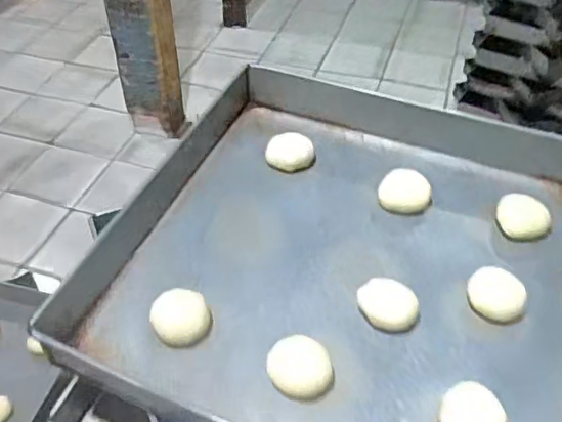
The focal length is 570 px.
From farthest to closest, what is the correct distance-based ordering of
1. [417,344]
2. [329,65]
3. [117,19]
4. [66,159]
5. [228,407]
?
[329,65]
[66,159]
[117,19]
[417,344]
[228,407]

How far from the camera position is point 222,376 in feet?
1.642

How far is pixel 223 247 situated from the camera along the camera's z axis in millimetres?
602

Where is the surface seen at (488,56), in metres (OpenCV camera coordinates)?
(0.748, -0.556, 2.107)

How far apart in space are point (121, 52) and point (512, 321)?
6.080ft

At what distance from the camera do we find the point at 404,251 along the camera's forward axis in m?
0.610

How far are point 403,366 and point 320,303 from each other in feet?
0.323

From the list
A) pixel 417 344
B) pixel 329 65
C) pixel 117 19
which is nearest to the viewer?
pixel 417 344

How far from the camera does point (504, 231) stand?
0.617 meters

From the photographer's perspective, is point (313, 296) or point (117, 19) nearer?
point (313, 296)

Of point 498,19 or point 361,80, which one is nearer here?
point 498,19

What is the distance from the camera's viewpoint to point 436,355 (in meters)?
0.519

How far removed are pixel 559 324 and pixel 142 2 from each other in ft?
6.001

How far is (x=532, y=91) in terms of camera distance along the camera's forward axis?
6.637ft

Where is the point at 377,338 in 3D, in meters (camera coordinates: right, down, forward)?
(0.089, 0.118, 0.536)

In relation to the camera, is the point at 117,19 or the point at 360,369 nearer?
the point at 360,369

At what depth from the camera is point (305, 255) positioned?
603mm

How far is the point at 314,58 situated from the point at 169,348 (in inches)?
88.02

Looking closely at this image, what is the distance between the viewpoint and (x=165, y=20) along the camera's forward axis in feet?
6.575

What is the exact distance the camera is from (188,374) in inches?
19.49

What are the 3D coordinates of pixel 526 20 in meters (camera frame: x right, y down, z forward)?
(0.819, -0.635, 1.957)

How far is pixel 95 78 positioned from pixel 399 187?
2378 millimetres
